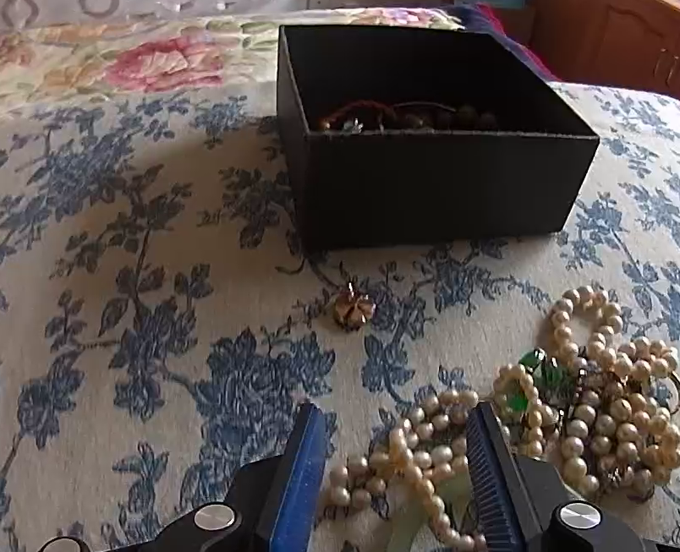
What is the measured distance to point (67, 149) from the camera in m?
0.27

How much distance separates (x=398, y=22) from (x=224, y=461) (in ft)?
4.41

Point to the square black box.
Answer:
(441, 186)

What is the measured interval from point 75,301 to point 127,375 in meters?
0.05

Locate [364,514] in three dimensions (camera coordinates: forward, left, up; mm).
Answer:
(142, -6, -70)

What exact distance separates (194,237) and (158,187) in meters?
0.04

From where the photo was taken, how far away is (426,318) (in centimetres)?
19.7

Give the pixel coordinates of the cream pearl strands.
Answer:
[602,390]

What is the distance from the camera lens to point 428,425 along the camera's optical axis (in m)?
0.16

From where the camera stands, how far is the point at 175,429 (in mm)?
157

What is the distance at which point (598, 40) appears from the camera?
1454mm

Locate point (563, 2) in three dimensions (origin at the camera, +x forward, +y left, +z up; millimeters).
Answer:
(1557, -773, 992)

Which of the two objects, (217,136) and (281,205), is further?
(217,136)

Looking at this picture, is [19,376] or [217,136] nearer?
[19,376]

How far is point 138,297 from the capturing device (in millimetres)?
195

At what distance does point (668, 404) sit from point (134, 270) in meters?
0.22

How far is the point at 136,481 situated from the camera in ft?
0.47

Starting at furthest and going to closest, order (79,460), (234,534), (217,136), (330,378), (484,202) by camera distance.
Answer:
(217,136) > (484,202) > (330,378) > (79,460) > (234,534)

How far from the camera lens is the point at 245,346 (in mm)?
183
